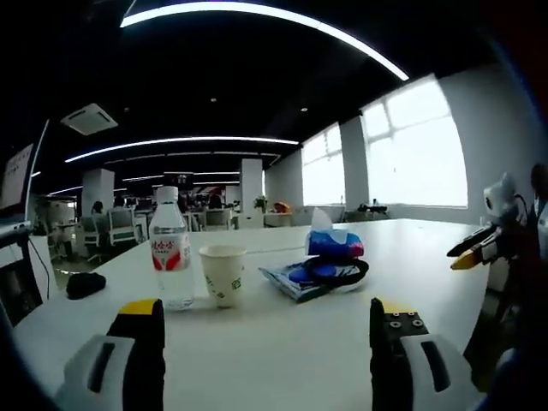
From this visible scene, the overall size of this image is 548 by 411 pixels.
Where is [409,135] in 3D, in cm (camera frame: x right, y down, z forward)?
(193.5, -114.7, 181.5)

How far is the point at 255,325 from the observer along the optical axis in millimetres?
202

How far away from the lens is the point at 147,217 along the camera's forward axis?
3.104m

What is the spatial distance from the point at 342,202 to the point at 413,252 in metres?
3.336

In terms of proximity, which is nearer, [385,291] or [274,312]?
[274,312]

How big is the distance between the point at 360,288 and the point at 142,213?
395.9cm

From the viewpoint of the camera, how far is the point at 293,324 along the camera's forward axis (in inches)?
7.94

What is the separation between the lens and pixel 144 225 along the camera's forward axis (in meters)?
3.058

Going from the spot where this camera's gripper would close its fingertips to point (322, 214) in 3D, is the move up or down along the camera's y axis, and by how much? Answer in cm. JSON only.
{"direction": "up", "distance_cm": 5.7}

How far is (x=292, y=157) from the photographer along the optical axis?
579.4 cm

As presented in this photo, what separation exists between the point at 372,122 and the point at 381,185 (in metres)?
1.166

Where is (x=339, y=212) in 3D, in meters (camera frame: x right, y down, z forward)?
(1.107, -0.071, 2.857)

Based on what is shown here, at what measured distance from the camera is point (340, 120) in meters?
3.384

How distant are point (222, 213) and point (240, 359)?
2.965 m

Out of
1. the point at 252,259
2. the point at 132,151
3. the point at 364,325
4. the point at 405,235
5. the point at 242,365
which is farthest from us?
the point at 132,151

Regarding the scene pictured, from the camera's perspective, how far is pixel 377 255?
47.2 cm

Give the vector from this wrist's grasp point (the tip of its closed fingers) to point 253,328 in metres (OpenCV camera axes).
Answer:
(-0.021, 0.089, 0.072)

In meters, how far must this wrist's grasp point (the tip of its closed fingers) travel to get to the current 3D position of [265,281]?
0.241

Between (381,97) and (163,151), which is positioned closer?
(381,97)

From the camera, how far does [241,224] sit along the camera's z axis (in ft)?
11.138

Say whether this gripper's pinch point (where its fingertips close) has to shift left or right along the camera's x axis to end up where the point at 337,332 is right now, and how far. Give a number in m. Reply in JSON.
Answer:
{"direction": "right", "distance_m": 0.081}

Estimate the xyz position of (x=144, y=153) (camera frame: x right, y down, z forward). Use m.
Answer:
(-3.997, -1.978, 4.376)

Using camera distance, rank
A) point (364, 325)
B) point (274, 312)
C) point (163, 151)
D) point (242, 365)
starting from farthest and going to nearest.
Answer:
point (163, 151), point (274, 312), point (364, 325), point (242, 365)

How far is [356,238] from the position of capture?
1.314 feet

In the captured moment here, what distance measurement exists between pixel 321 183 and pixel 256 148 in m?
2.646

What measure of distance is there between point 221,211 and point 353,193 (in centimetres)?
243.6

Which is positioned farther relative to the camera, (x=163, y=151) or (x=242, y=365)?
(x=163, y=151)
